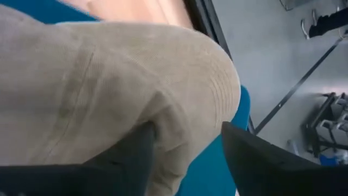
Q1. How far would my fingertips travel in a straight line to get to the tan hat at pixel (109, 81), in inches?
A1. 2.2

